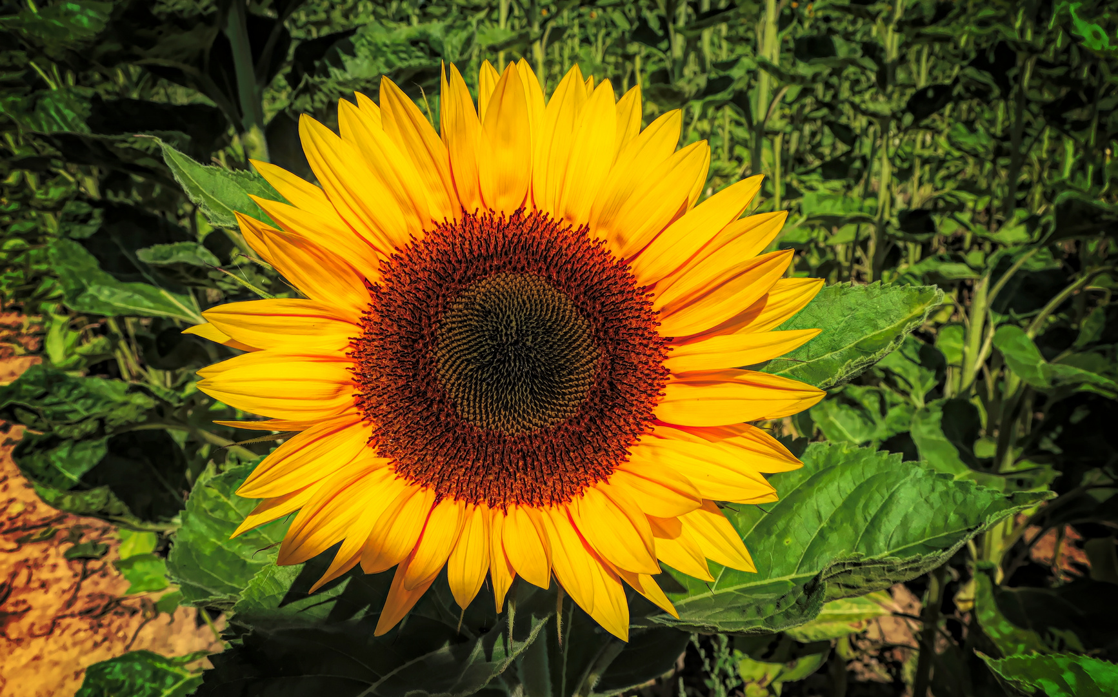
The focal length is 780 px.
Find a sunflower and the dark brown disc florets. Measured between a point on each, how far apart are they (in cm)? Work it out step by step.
Sunflower: pixel (510, 347), depth ≈ 26.0 cm
Dark brown disc florets: pixel (506, 359), depth ≈ 26.0 cm
Gap in the image plane ≈ 0.4 cm
Depth gap = 26.0 - 26.0 = 0.0 cm
Distance = √(gap in the image plane² + depth gap²) = √(0.4² + 0.0²) = 0.4 cm
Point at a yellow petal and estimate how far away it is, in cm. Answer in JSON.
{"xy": [732, 397], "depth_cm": 24.4}
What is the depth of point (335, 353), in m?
0.252
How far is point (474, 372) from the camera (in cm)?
26.1
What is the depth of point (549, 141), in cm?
24.8
